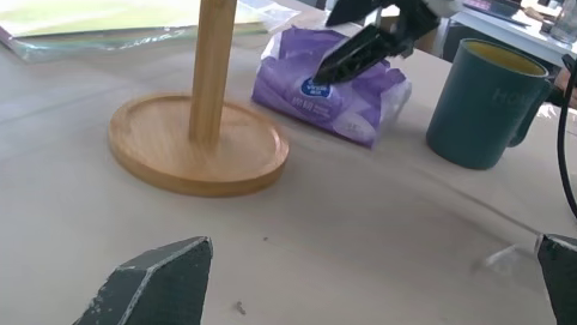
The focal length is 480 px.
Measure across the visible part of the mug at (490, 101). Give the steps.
Real span: about 11.3 cm
Edges: (466, 168), (511, 49)
Span in pixels = sqrt((511 - 466)^2 + (168 - 49)^2) = 127 px
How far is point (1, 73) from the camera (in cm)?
34.4
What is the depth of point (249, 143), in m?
0.335
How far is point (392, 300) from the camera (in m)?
0.259
